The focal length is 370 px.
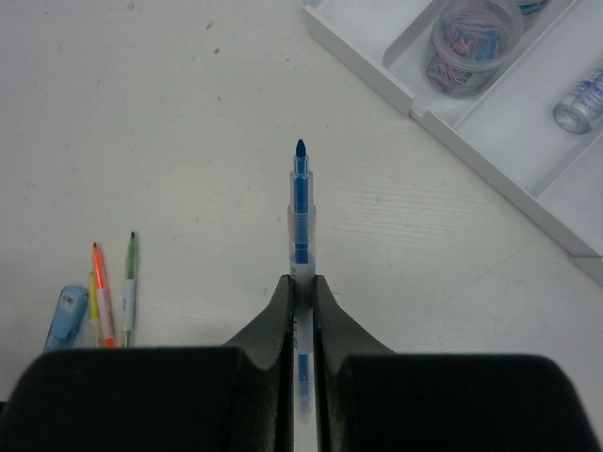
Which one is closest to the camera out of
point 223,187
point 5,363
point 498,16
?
point 498,16

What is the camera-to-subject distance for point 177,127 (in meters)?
0.35

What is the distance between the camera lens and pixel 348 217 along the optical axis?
322 millimetres

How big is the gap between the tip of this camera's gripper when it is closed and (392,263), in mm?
180

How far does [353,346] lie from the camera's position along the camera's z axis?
0.08 m

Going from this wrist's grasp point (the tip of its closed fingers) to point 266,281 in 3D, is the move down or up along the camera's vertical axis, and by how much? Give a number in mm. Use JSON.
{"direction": "down", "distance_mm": 26}

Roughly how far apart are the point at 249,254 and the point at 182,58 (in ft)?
0.66

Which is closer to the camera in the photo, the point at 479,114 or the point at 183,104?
the point at 479,114

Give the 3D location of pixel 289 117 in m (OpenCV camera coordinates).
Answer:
(-0.017, -0.104, 0.335)

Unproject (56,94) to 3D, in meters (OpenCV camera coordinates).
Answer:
(-0.261, -0.142, 0.378)

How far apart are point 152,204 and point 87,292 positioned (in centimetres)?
10.8

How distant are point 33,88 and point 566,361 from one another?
1.837ft

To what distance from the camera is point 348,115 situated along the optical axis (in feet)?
1.07

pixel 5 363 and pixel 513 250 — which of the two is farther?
pixel 5 363

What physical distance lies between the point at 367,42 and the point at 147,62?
215mm

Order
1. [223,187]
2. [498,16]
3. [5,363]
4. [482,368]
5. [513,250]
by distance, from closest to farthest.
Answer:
[482,368] → [498,16] → [513,250] → [223,187] → [5,363]

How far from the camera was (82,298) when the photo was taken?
350 mm

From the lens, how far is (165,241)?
349 mm

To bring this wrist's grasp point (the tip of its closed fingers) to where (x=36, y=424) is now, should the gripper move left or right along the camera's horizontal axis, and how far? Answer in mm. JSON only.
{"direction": "left", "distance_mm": 21}

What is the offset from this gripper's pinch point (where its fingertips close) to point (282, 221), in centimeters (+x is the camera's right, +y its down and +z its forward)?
(-2.3, -2.7, 18.2)

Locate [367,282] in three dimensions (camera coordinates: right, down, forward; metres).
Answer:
(0.050, 0.043, 0.317)

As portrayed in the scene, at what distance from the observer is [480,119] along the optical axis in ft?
0.99

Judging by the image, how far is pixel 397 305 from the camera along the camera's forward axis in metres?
0.31

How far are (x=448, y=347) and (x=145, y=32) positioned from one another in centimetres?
40.8

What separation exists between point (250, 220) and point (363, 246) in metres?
0.10

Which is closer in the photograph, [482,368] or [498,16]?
[482,368]

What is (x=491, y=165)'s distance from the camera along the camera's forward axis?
0.27m
